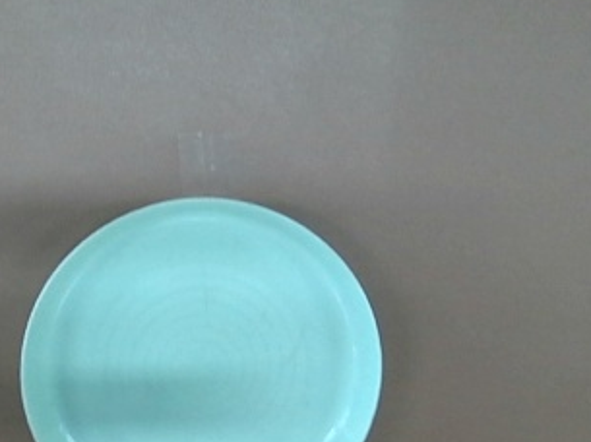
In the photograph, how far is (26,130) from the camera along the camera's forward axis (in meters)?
0.36

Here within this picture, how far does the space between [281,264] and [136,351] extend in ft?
0.29

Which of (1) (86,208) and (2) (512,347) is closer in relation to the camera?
(1) (86,208)

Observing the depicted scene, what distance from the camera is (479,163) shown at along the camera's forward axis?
40.1 centimetres

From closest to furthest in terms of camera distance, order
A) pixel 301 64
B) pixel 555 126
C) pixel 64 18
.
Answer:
pixel 64 18 → pixel 301 64 → pixel 555 126

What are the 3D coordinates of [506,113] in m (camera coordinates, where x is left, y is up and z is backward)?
(-0.101, 0.051, -0.399)

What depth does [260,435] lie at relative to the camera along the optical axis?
1.316 feet

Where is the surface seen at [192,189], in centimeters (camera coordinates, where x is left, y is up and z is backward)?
(5.1, 1.6, -37.6)

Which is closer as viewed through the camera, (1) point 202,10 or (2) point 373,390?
(1) point 202,10

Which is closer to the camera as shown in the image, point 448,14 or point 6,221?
point 6,221

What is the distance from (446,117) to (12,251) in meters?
0.23

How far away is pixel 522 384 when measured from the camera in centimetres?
42.6

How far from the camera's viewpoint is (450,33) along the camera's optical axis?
0.39 meters

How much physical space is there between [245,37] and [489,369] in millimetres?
217

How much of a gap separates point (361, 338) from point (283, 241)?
0.07 m

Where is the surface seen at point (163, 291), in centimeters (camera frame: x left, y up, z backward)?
(6.7, -3.6, -38.0)

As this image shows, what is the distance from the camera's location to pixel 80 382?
0.38 m

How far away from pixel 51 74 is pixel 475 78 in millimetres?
204

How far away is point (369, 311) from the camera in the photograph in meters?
0.39

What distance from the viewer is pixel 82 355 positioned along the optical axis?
376 millimetres

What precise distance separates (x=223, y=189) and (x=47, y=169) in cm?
8.8

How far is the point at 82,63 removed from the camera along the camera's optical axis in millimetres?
356

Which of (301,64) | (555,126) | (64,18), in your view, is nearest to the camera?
(64,18)
